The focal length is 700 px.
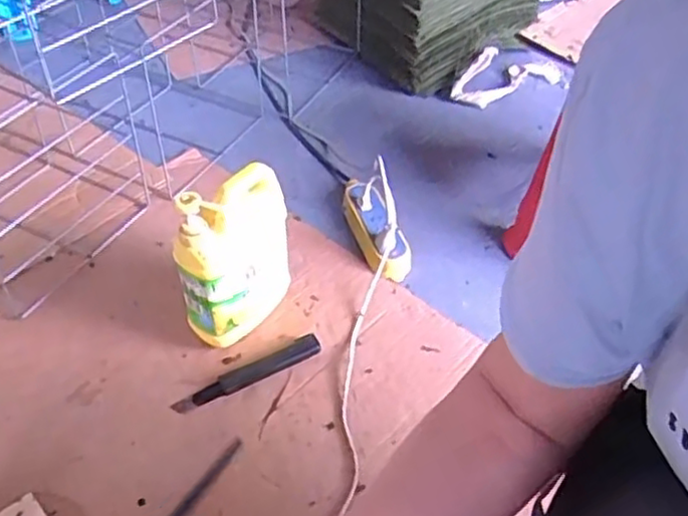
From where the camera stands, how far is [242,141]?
1.212 metres

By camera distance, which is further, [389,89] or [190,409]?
[389,89]

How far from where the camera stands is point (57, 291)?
975 mm

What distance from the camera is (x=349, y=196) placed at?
3.532 ft

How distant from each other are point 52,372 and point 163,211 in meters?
0.297

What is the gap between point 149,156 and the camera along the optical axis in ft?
3.791

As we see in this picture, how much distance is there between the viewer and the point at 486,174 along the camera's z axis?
3.820 feet

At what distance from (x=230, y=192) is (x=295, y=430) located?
28.9cm

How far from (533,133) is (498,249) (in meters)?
0.312

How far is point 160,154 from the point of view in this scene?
3.822 feet

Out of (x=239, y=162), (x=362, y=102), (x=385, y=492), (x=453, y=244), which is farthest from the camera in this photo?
(x=362, y=102)

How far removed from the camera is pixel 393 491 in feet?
1.379

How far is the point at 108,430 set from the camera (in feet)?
2.720

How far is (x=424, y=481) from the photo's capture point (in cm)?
42.2

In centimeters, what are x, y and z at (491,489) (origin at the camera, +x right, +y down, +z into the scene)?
(9.0, 14.1, 42.9)

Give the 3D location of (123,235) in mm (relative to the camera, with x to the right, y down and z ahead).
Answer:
(-323, -33, 1029)

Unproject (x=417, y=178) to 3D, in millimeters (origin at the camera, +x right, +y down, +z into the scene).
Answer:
(121, -132, 1165)

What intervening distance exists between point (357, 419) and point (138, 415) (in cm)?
26.2

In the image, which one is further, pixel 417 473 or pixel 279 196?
pixel 279 196

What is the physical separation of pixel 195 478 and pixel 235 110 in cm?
71.8

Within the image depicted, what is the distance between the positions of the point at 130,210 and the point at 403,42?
0.649m

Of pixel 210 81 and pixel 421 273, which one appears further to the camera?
pixel 210 81

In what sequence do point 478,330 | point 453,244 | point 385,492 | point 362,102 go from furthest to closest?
point 362,102
point 453,244
point 478,330
point 385,492
